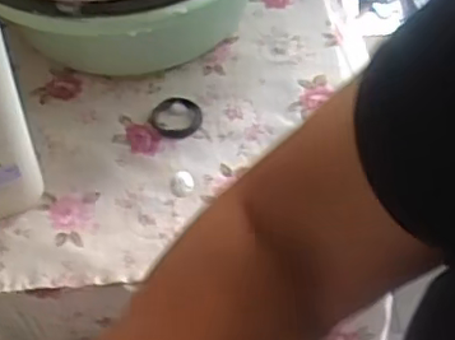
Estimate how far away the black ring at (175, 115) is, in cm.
77.4
